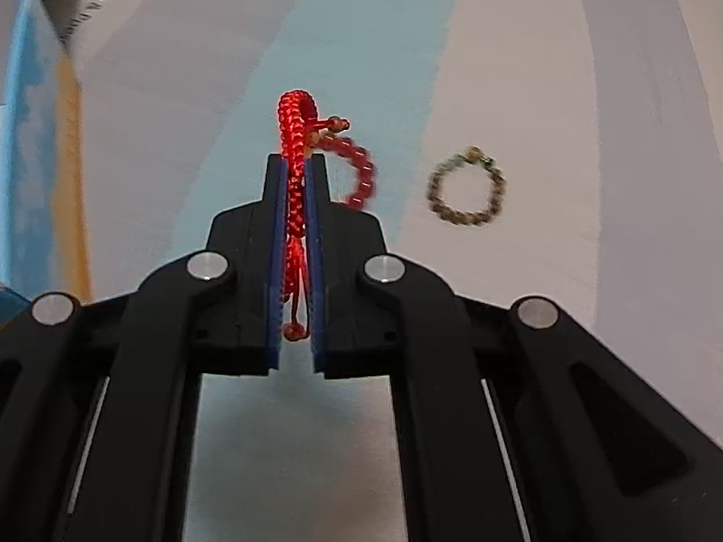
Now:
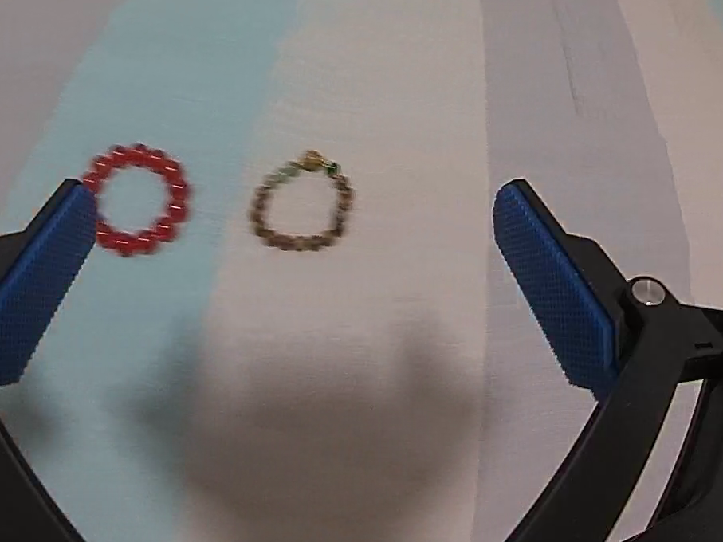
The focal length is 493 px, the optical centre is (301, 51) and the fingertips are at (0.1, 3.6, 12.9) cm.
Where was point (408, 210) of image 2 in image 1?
[543, 200]
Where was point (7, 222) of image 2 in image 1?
[208, 194]
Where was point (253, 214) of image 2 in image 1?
[429, 194]
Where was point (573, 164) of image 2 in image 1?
[658, 178]
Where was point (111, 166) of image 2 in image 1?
[305, 147]
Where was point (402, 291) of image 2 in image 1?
[543, 262]
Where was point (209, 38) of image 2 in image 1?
[379, 46]
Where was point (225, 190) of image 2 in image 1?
[405, 173]
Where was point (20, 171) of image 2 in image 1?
[212, 147]
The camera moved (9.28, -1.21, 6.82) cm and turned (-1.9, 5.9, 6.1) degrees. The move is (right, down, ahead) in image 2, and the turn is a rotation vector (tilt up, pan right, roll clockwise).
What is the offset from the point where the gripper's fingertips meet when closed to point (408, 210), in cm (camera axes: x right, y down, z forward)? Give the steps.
In image 1: (543, 200)
Lens distortion: too large to triangulate
Estimated depth ≈ 27.1 cm
Right of the camera ≈ 6.2 cm
Down from the camera ≈ 9.2 cm
From the fingertips = (right, down, depth) − fingertips = (6.2, 9.2, 27.1) − (0.1, 3.6, 12.9) = (6.1, 5.6, 14.2) cm
Would the fingertips close on that exact spot? no
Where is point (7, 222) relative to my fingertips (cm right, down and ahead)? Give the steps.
In image 1: (208, 194)
Lens distortion: too large to triangulate
Estimated depth ≈ 26.4 cm
Right of the camera ≈ -19.0 cm
Down from the camera ≈ 11.1 cm
From the fingertips = (right, down, depth) − fingertips = (-19.0, 11.1, 26.4) − (0.1, 3.6, 12.9) = (-19.1, 7.5, 13.5) cm
Would the fingertips close on that exact spot? no
